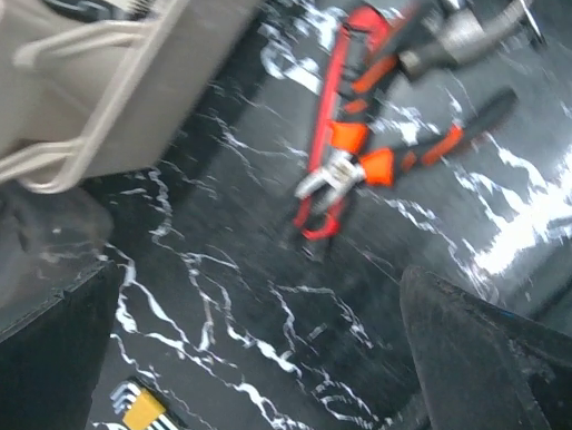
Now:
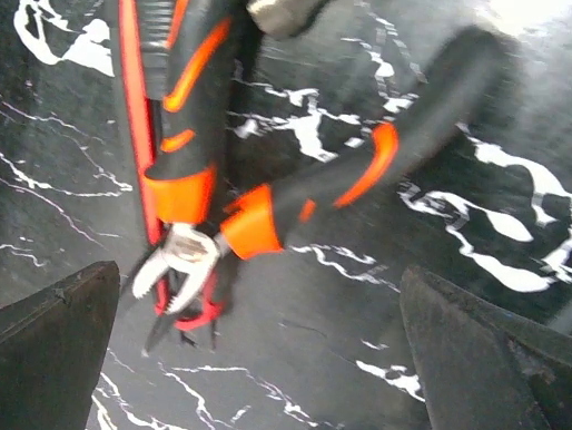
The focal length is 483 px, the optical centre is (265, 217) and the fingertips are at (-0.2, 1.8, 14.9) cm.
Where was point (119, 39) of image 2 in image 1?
[328, 64]
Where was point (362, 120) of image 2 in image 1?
[440, 130]
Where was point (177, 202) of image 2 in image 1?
[344, 138]
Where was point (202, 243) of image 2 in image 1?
[349, 168]
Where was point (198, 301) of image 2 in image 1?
[327, 217]
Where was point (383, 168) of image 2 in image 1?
[453, 141]
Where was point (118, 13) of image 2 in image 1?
[332, 51]
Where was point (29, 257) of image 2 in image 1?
[209, 191]
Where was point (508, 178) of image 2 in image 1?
[515, 172]
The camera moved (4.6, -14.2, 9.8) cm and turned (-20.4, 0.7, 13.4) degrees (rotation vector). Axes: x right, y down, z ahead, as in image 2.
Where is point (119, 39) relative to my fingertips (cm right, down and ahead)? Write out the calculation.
Match in image 1: (328, 64)
Lens distortion: small
Corrected for the turn = (328, 64) rotated by (20.4, -0.7, -13.4) degrees = (267, -171)
Shift in y = -171 - 39 = -210 px
Pixels from centre = -171 - 217 = -388 px
Depth = (focal length × move down - pixels from centre × move ahead) / shift = (483 × (-14.2) - (-388) × 9.8) / (-210) = (-6858.6 - (-3802.4)) / (-210) = -3056.2 / (-210) = 14.6 cm
Right of the camera = (x - centre x) × depth / focal length = (119 - 265) × 14.6 / 483 = -4.4 cm
Down from the camera = (y - centre y) × depth / focal length = (39 - 217) × 14.6 / 483 = -5.4 cm
From the fingertips = (right, down, depth) - fingertips = (-4.4, -5.4, 14.6) - (-0.2, 1.8, 14.9) = (-4.2, -7.2, -0.3) cm
Between the fingers? no
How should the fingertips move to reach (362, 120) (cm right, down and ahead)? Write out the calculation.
Match in image 1: (440, 130)
Lens distortion: small
Corrected for the turn = (440, 130) rotated by (20.4, -0.7, -13.4) degrees = (410, -113)
Shift in y = -113 - 120 = -233 px
Pixels from centre = -113 - 217 = -330 px
Depth = (focal length × move down - pixels from centre × move ahead) / shift = (483 × (-14.2) - (-330) × 9.8) / (-233) = (-6858.6 - (-3234)) / (-233) = -3624.6 / (-233) = 15.6 cm
Right of the camera = (x - centre x) × depth / focal length = (362 - 265) × 15.6 / 483 = 3.1 cm
Down from the camera = (y - centre y) × depth / focal length = (120 - 217) × 15.6 / 483 = -3.1 cm
From the fingertips = (right, down, depth) - fingertips = (3.1, -3.1, 15.6) - (-0.2, 1.8, 14.9) = (3.3, -4.9, 0.7) cm
Between the fingers? no
